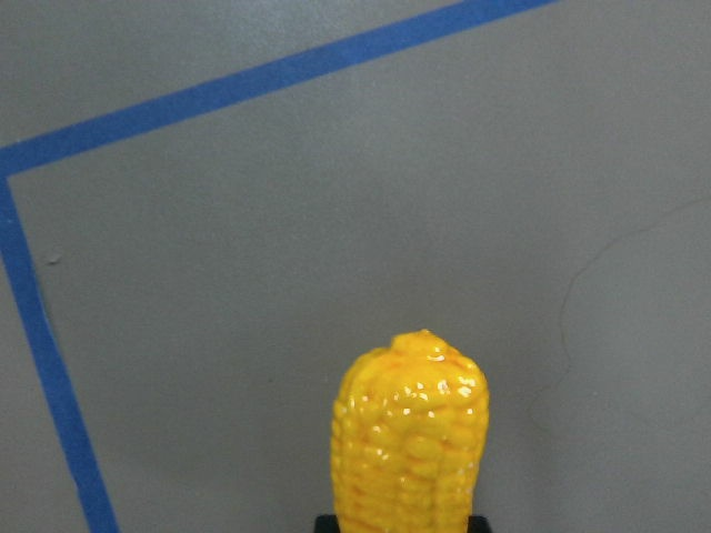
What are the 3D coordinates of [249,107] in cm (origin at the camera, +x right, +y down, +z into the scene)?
(-3.8, -5.7, 18.4)

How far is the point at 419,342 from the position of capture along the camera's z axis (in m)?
0.15

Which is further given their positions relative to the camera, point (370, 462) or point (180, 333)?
point (180, 333)

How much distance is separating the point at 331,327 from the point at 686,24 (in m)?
0.17

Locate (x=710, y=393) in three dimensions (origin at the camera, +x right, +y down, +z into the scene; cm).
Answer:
(13.0, 4.7, 18.7)

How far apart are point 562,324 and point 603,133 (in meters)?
0.07

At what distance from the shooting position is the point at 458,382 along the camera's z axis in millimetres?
137

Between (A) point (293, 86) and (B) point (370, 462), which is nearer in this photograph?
(B) point (370, 462)

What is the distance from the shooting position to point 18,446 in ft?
0.59

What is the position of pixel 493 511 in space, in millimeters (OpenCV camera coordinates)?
(50, 89, 184)

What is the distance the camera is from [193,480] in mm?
181

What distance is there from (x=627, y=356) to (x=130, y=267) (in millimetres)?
182

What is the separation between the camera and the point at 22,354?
180 millimetres

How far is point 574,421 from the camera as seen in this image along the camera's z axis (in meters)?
0.19

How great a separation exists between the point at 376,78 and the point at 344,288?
77 millimetres

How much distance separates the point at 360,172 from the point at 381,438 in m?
0.09

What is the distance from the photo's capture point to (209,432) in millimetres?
181

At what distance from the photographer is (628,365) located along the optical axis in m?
0.19

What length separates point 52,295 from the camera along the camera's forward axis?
18.0cm

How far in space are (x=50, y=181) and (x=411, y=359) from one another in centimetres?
14.1
